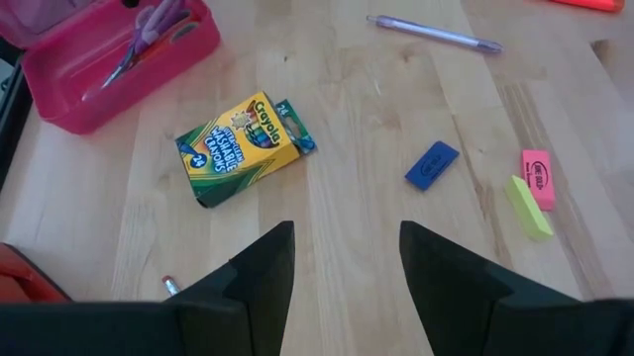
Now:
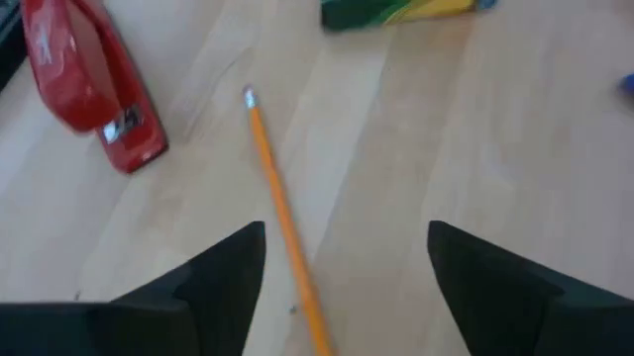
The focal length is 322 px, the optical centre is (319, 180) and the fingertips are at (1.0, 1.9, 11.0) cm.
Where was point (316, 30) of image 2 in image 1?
[202, 208]
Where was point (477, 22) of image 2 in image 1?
[309, 159]
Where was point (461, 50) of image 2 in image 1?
[305, 185]
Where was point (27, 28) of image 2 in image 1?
out of view
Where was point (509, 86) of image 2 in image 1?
[343, 200]
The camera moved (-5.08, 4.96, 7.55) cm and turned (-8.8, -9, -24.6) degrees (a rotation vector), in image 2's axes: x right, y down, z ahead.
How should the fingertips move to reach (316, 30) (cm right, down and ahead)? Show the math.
In image 1: (202, 208)
Lens distortion: small
Without the rotation = (202, 208) rotated by (8.8, 9, 24.6) degrees = (264, 121)
Disparity in y = 121 − 30 = 91 px
Pixels from centre = 121 − 180 = -59 px
Depth = (focal length × move down − pixels from centre × move ahead) ÷ disparity = (322 × 4.96 − (-59) × 7.55) ÷ 91 = (1597.12 − (-445.45)) ÷ 91 = 2042.57 ÷ 91 = 22.4 cm
Right of the camera ≈ -0.2 cm
Down from the camera ≈ -10.6 cm
From the fingertips = (right, down, depth) − fingertips = (-0.2, -10.6, 22.4) − (1.0, 1.9, 11.0) = (-1.2, -12.5, 11.4) cm
Is that point where the fingertips would close? no
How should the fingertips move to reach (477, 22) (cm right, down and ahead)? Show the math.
In image 1: (309, 159)
Lens distortion: small
Without the rotation = (309, 159) rotated by (8.8, 9, 24.6) degrees = (379, 118)
Disparity in x = 379 − 477 = -98 px
Pixels from centre = 379 − 319 = 60 px
Depth = (focal length × move right − pixels from centre × move ahead) ÷ disparity = (322 × (-5.08) − 60 × 7.55) ÷ (-98) = (-1635.76 − 453) ÷ (-98) = -2088.76 ÷ (-98) = 21.3 cm
Right of the camera ≈ 10.6 cm
Down from the camera ≈ -10.7 cm
From the fingertips = (right, down, depth) − fingertips = (10.6, -10.7, 21.3) − (1.0, 1.9, 11.0) = (9.6, -12.6, 10.3) cm
Is that point where the fingertips would close? no
